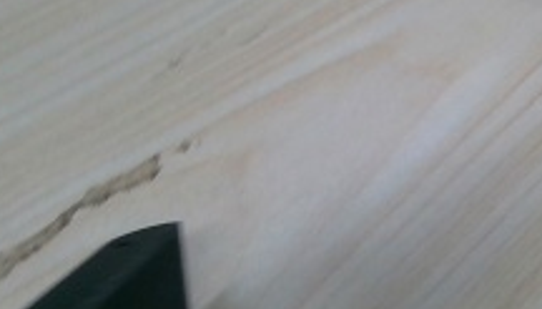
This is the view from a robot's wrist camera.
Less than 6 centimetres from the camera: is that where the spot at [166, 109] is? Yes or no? no
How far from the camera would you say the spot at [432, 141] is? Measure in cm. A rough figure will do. The camera is 12 centimetres from the spot at [432, 141].
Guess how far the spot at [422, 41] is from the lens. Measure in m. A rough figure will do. The camera is 0.14 metres from the spot at [422, 41].
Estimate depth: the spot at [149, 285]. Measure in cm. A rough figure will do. 8 centimetres from the camera.
